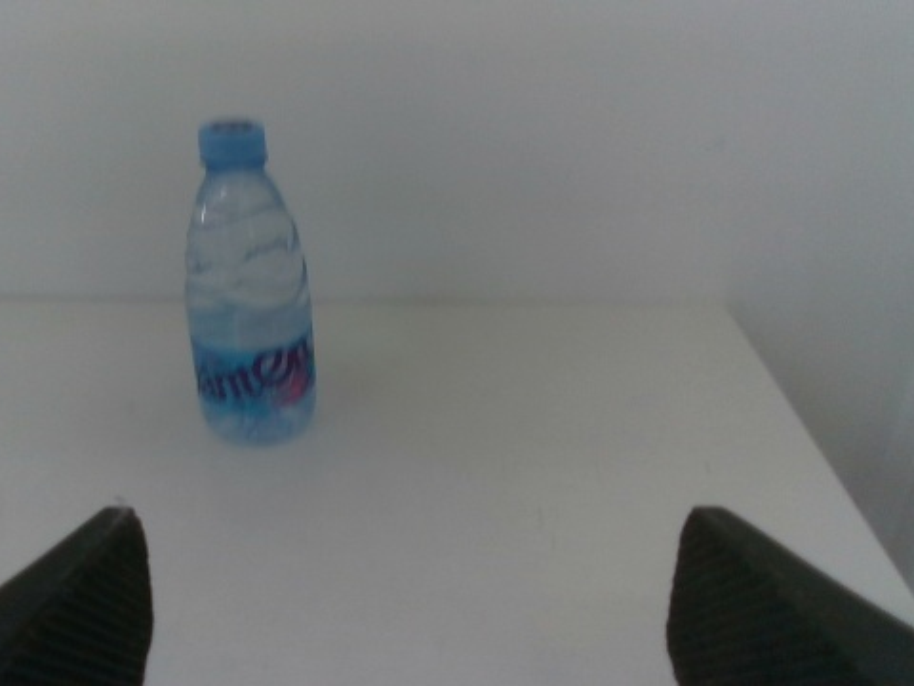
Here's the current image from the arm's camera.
**Question:** How far into the scene is the bottle, counting from the camera? Roughly is fine.
**Answer:** 43 centimetres

**Question:** What's the bottle's width? Roughly is fine.
**Answer:** 6 centimetres

**Question:** Along whichever side is longest, how long is the bottle? Roughly is fine.
**Answer:** 17 centimetres

